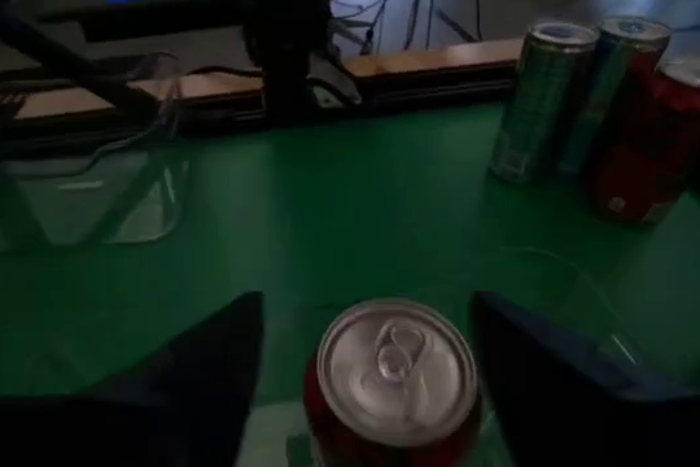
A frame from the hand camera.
### Could you check whether the red can at (669, 110) is right or left of the gripper in this image?
[a] left
[b] right
[b]

### Looking through the camera, how would the red can at (669, 110) have to move, left/right, up/down and forward/back, to end up at the binned can at (634, 38)?
[a] left by 0.7 centimeters / down by 6.2 centimeters / forward by 2.3 centimeters
[b] left by 0.7 centimeters / up by 6.2 centimeters / forward by 2.3 centimeters
[b]

